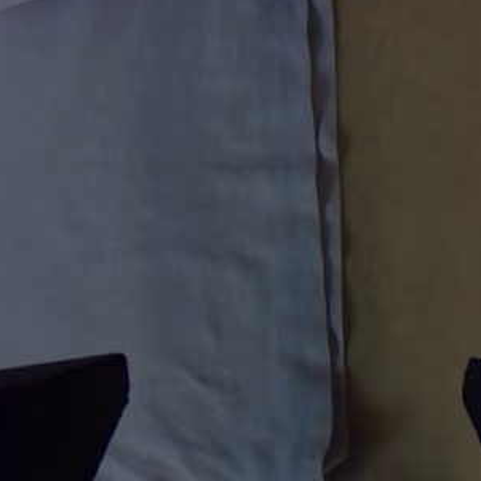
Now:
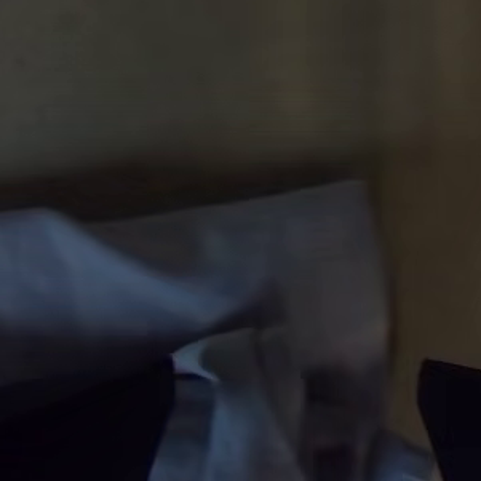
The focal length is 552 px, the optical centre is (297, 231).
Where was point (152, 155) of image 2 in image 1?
out of view
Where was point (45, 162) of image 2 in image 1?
out of view
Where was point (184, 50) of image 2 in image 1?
out of view
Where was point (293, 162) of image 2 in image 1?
out of view
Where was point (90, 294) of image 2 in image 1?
out of view
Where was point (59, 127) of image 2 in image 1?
out of view
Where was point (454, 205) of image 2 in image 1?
out of view
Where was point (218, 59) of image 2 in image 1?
out of view
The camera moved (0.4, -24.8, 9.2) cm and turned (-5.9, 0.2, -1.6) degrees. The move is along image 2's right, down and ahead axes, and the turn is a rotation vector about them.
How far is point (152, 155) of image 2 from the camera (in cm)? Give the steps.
Same point in image 1: out of view, so can't triangulate
Depth ≈ 14.5 cm
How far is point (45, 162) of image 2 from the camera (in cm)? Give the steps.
Same point in image 1: out of view, so can't triangulate
Depth ≈ 14.5 cm
